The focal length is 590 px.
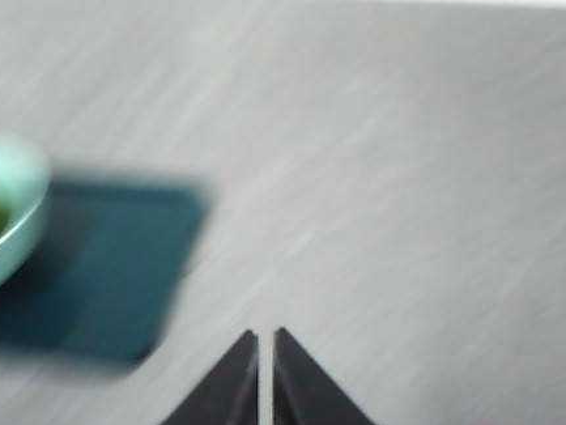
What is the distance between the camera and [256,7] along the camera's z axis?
2.238 ft

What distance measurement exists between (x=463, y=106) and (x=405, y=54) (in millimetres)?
100

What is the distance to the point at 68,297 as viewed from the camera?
1.262 feet

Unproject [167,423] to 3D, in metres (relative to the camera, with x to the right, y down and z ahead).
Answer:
(-0.017, 0.030, 0.084)

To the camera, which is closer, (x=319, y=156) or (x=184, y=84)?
(x=319, y=156)

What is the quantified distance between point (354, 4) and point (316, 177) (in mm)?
301

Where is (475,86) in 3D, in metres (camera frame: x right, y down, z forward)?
(0.182, -0.119, 0.566)

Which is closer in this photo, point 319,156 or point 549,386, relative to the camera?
point 549,386

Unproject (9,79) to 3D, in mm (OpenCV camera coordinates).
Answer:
(-272, -133, 579)

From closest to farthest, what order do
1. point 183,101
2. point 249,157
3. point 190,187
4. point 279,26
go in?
point 190,187
point 249,157
point 183,101
point 279,26

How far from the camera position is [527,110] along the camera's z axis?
1.769 ft

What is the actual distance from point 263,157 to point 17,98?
0.254 meters

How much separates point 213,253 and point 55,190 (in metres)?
0.143

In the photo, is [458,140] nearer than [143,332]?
No

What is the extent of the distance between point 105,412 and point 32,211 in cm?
13.2

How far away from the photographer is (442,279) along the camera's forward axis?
40.1 centimetres

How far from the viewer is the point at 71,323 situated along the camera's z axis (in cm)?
36.9

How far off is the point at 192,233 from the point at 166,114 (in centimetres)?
16.1

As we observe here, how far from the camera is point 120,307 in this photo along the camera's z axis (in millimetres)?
377

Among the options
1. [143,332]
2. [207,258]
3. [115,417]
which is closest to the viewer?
[115,417]

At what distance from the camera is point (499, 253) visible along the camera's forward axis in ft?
1.370

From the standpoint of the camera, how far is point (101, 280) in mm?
394

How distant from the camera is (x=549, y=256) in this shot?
415 mm
